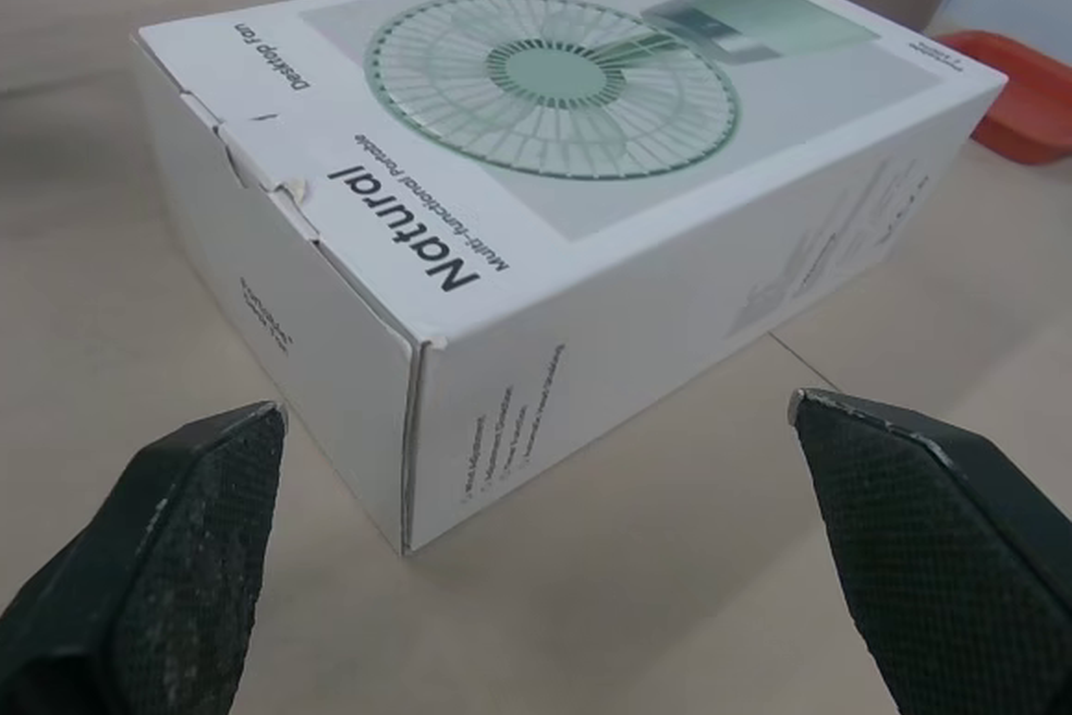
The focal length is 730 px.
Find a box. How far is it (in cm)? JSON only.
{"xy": [487, 204], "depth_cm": 17.0}
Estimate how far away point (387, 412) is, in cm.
16.4
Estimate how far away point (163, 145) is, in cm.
22.2
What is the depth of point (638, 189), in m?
0.182
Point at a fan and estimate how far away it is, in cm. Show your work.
Pixel: (536, 84)
Endpoints: (368, 58), (736, 115)
Size in the image = √((736 - 368)² + (115 - 58)²) = 372 px
Real size ≈ 10.8 cm
Distance from the camera = focal length · real size / size in the image = 730 · 10.8 / 372 = 21.2 cm
